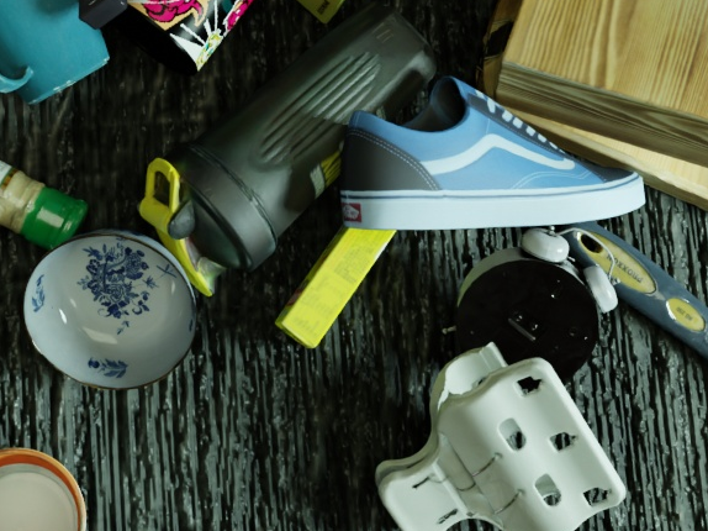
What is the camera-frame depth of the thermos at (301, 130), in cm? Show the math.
Opposite edges: (162, 243), (429, 47)
True size parallel to the image plane ≈ 22.2 cm
Size in pixels = √((429 - 162)² + (243 - 47)²) = 331 px
Focal length ≈ 1130 px
Depth = focal length · true size / size in pixels = 1130 · 22.2 / 331 = 75.8 cm
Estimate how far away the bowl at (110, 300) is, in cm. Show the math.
Opposite edges: (22, 308), (196, 308)
True size parallel to the image plane ≈ 11.3 cm
Size in pixels = 196 - 22 = 174 px
Depth = focal length · true size / size in pixels = 1130 · 11.3 / 174 = 73.4 cm
